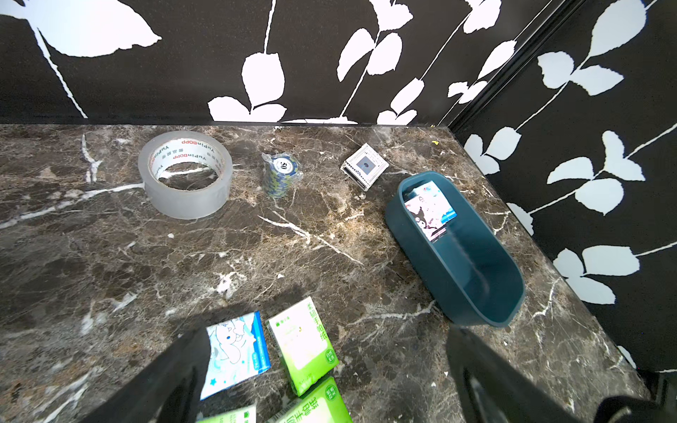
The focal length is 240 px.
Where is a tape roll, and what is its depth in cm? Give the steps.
Location: (175, 147)
Endpoints: (185, 130), (185, 219)
Size in the image = 219 - 130 = 89 px
Physical size ≈ 10.8 cm
Distance from the camera = focal length · physical size / size in the image = 240 · 10.8 / 89 = 29.1 cm
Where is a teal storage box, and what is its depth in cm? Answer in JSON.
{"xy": [464, 265], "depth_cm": 45.6}
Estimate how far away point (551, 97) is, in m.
0.606
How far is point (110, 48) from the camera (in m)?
0.285
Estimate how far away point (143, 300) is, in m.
0.239
